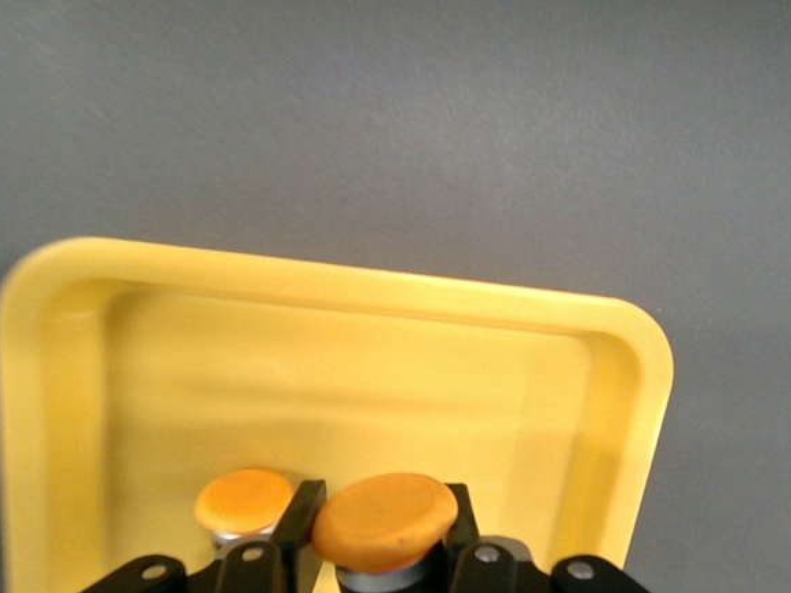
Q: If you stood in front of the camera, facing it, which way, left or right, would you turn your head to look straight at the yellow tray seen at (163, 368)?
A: right
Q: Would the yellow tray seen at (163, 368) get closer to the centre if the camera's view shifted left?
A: yes
